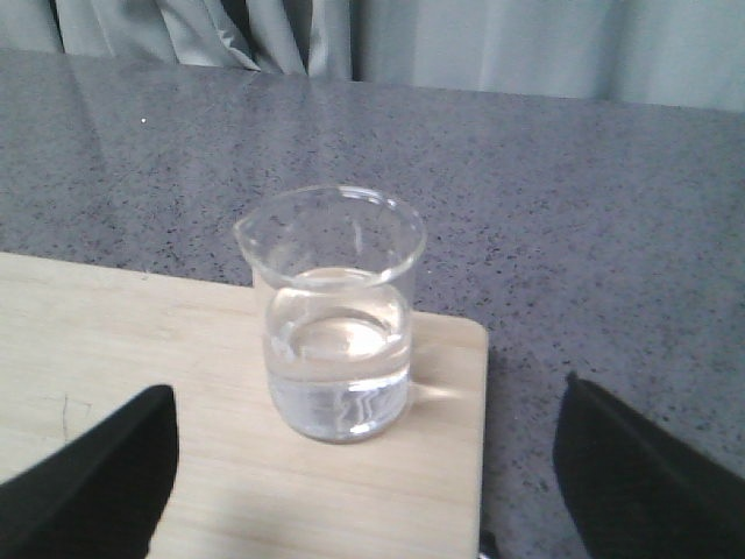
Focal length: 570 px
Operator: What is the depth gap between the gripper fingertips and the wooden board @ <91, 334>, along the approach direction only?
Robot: 3.3 inches
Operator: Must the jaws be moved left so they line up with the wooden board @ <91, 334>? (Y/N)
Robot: Y
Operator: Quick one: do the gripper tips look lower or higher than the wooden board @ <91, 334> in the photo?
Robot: lower
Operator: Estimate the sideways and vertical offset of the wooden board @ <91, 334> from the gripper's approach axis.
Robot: 4.0 inches to the left / 0.9 inches down
